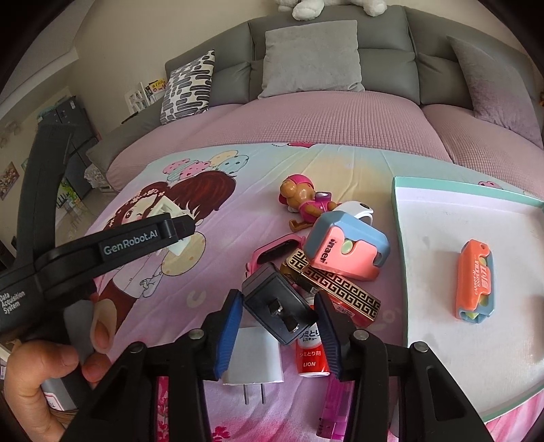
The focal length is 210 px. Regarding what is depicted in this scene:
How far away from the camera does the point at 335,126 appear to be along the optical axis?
0.373 metres

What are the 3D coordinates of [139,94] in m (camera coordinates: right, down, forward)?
(-1.171, -1.257, 1.180)

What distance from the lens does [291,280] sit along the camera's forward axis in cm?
15.2

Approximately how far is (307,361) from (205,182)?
0.956ft

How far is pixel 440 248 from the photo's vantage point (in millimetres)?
152

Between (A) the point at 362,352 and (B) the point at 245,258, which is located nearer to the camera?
(A) the point at 362,352

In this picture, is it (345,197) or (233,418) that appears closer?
(233,418)

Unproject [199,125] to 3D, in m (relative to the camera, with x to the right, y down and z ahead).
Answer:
(-0.305, -0.455, 0.700)

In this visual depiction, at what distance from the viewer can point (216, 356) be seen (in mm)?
67

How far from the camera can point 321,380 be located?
12.1 cm

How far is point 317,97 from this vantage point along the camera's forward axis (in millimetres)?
530

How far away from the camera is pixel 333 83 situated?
0.551 metres

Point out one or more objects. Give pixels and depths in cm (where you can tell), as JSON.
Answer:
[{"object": "orange case", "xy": [474, 281]}, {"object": "toy dog", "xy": [306, 199], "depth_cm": 20.9}, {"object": "black plug adapter", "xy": [277, 308], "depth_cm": 10.3}, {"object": "white charger", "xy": [253, 360], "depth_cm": 12.1}, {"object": "red tube", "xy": [309, 357], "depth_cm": 12.0}, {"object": "purple lighter", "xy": [333, 408], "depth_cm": 9.9}]

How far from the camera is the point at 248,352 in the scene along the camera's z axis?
0.125 meters

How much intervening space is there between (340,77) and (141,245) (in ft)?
2.532

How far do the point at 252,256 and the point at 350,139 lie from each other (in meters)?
0.302

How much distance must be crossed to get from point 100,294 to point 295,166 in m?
0.342

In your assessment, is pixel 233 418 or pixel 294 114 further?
pixel 294 114
